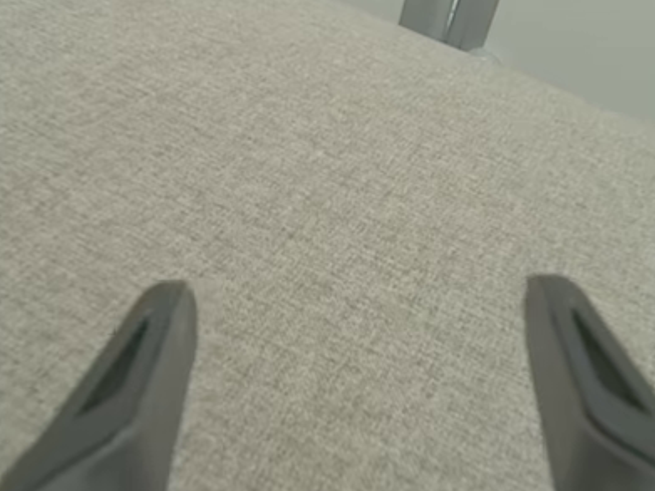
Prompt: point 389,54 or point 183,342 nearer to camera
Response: point 183,342

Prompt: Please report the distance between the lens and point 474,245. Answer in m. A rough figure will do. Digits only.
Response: 0.20

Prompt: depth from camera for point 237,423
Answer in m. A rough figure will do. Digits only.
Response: 0.14

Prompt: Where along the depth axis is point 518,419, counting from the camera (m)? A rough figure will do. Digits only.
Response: 0.16

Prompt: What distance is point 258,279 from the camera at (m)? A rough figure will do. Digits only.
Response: 0.17

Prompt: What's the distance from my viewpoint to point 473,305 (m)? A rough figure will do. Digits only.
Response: 0.18

